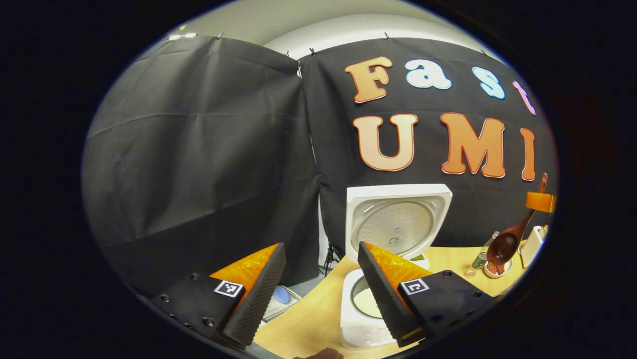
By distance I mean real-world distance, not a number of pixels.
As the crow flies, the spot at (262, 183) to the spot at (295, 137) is 0.371m.
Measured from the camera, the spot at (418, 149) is 0.609m away.
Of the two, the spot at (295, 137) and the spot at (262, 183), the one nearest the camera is the spot at (262, 183).
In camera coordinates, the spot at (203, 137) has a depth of 0.438m.
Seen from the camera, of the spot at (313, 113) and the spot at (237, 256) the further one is the spot at (313, 113).
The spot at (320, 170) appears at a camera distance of 1.033m.
